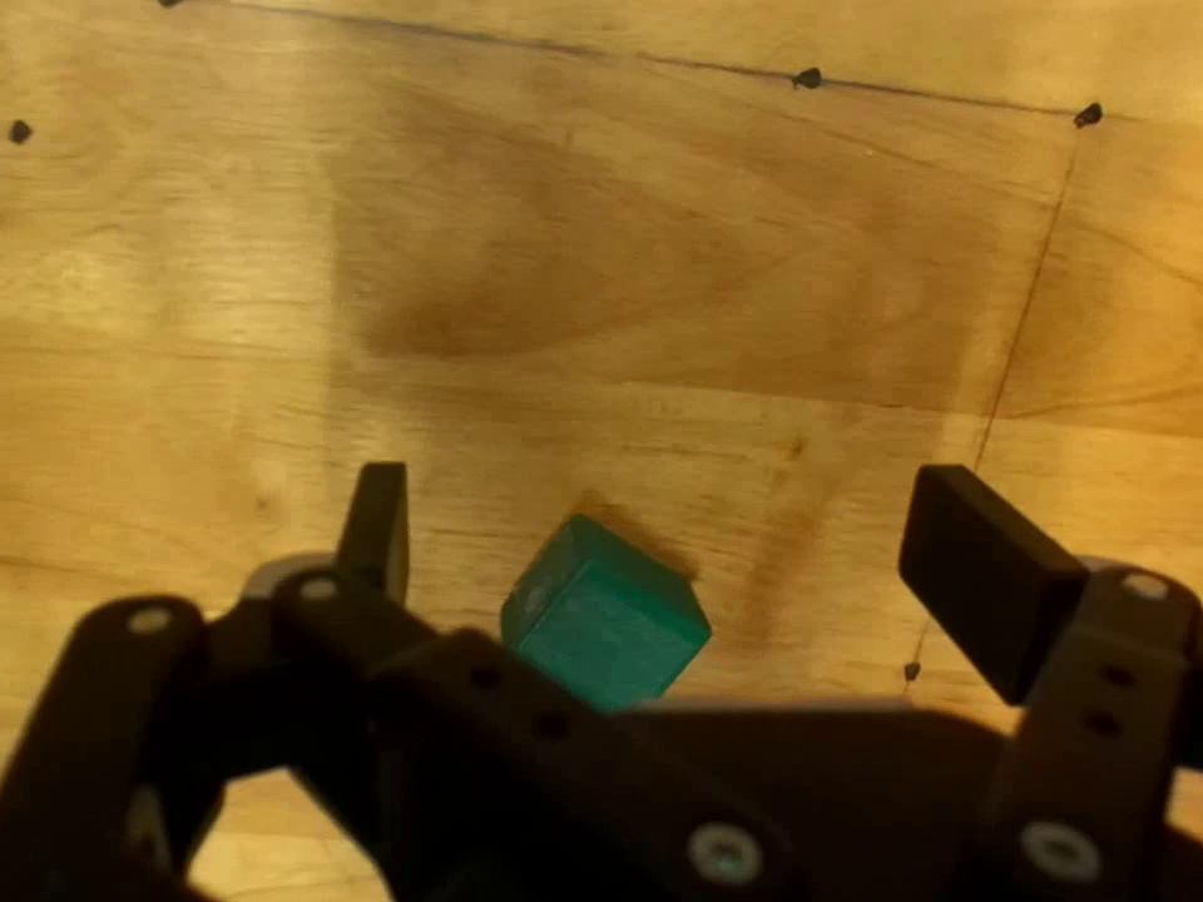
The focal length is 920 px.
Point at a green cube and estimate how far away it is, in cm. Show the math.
Position in the image: (605, 622)
Endpoints: (529, 568), (682, 670)
Apparent size = sqrt((682 - 529)^2 + (670 - 568)^2) = 184 px
Actual size ≈ 4.8 cm
Depth = focal length * actual size / apparent size = 920 * 4.8 / 184 = 24.0 cm
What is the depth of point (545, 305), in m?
0.236
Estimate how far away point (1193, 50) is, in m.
0.219
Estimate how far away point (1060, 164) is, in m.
0.227
